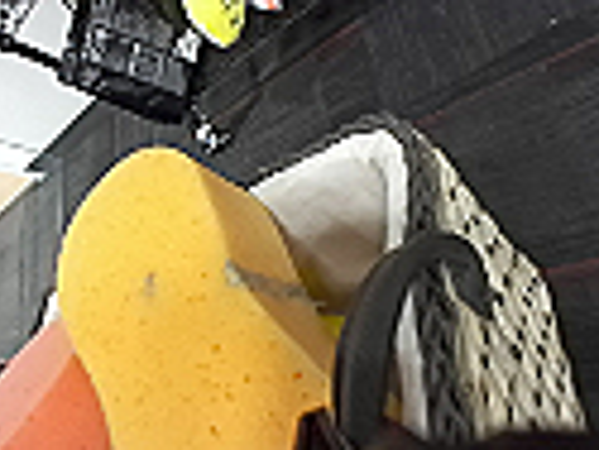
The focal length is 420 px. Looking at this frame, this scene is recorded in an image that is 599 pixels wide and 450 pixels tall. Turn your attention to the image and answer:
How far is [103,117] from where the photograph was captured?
1.595 meters

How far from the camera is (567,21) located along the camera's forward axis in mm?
693

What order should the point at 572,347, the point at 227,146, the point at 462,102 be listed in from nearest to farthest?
the point at 572,347 → the point at 462,102 → the point at 227,146

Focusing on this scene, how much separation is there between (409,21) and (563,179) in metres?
0.434

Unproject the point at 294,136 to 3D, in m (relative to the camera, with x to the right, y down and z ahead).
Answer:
(-0.013, -0.212, 1.008)

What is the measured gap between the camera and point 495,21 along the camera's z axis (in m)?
0.762

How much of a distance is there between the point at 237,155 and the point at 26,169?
1.256 meters

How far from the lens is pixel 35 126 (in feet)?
5.204

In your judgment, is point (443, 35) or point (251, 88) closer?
point (443, 35)

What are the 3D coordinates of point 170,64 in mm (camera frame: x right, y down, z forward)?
(-272, -337, 862)

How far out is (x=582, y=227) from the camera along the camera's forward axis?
0.645 metres

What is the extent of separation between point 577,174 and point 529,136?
0.306ft

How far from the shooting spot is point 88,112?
156.0 centimetres

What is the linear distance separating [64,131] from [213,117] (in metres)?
0.830

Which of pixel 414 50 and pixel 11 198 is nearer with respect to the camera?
pixel 414 50

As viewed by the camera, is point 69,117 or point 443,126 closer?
point 443,126

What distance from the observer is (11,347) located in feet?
6.235

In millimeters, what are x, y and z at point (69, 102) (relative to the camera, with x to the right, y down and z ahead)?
(-865, -460, 1511)

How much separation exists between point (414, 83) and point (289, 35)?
38.9 cm

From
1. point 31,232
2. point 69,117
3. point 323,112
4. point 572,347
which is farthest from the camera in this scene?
point 31,232

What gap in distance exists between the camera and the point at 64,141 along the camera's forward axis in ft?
5.522

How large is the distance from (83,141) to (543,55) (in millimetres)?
1663

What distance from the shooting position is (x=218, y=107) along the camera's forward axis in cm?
120.2
